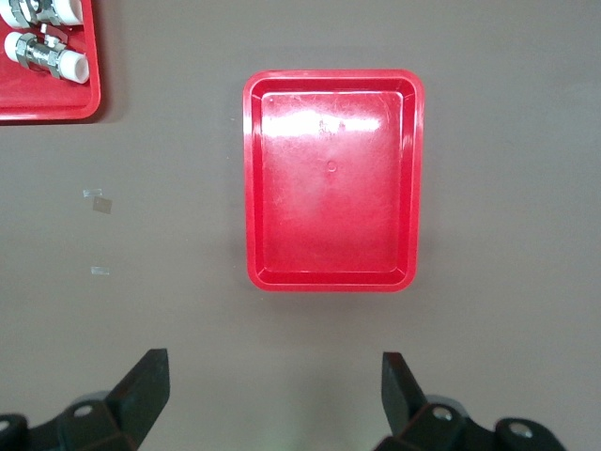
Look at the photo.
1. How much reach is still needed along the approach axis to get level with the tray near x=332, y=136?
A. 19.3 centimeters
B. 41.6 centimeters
B
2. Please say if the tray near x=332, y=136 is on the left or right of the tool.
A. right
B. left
A
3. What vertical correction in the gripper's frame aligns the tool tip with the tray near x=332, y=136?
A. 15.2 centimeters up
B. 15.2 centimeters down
A
